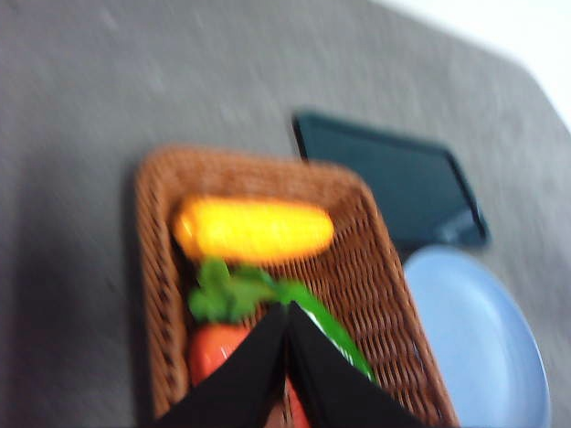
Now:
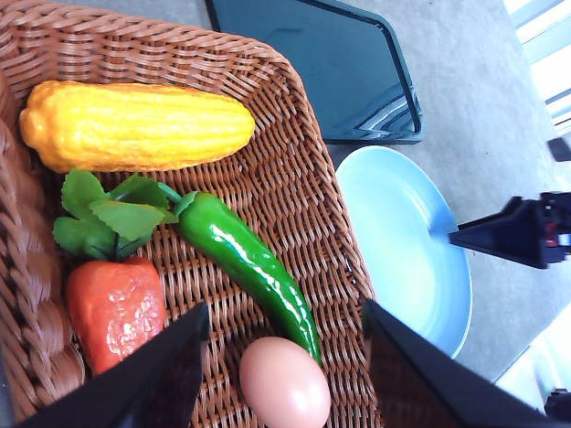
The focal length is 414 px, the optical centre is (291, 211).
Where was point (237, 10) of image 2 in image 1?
[320, 143]
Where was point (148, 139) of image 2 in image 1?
[256, 237]
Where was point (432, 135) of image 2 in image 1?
[499, 242]
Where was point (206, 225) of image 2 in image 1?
hidden
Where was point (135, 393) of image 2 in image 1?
on the gripper
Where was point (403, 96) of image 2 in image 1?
[467, 207]
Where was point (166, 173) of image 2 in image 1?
[263, 266]
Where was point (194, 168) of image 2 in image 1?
[283, 263]
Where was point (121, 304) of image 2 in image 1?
hidden
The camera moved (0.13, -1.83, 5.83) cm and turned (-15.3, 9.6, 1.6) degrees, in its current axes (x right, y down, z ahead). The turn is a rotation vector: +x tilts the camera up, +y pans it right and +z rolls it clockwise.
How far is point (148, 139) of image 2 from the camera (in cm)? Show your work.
In image 1: (256, 237)
Lens distortion: small
Without the rotation = (256, 237) rotated by (15.3, -9.6, -1.6) degrees = (182, 126)
Parallax in x = 182 - 148 = 34 px
Pixels from centre = 182 - 291 = -109 px
Depth = (focal length * move right - pixels from centre * move ahead) / parallax = (414 * 0.13 - (-109) * 5.83) / 34 = (53.82 - (-635.47)) / 34 = 689.29 / 34 = 20.3 cm
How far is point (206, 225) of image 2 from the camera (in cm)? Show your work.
In image 1: hidden, so can't triangulate
Depth ≈ 23.5 cm
